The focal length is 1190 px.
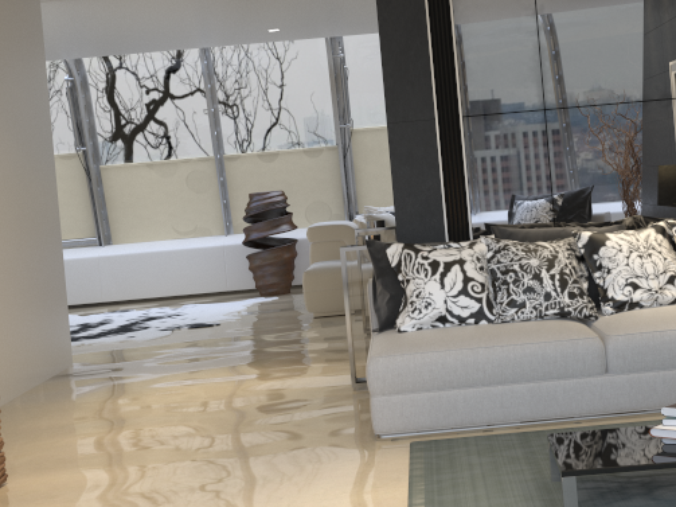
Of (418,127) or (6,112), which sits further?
(6,112)

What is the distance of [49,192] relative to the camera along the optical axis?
945 cm

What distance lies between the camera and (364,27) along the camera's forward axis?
41.7ft

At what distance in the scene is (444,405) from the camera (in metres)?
5.77

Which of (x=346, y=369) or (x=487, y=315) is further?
(x=346, y=369)

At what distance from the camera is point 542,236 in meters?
6.63

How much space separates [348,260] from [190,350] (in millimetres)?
3085

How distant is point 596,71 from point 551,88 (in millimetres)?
284

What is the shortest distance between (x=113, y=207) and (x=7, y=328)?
7086mm

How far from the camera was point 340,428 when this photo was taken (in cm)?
623

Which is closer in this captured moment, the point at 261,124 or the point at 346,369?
the point at 346,369

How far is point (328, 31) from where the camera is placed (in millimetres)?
12816

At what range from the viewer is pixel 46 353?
29.8 ft

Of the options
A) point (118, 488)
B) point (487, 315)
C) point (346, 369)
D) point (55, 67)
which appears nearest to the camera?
point (118, 488)

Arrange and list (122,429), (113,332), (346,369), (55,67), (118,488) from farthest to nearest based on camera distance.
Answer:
1. (55,67)
2. (113,332)
3. (346,369)
4. (122,429)
5. (118,488)

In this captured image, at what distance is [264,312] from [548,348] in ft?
22.6

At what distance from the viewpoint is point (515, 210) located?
7076mm

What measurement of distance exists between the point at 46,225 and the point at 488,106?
3.92 m

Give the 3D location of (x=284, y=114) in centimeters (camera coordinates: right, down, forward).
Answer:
(-67, -173, 1485)

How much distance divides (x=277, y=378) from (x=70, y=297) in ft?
24.6

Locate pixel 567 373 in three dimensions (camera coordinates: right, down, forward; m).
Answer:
(1.11, 0.58, 5.73)

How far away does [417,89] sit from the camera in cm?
706

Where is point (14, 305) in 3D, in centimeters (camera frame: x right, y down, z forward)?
(-222, 35, 844)
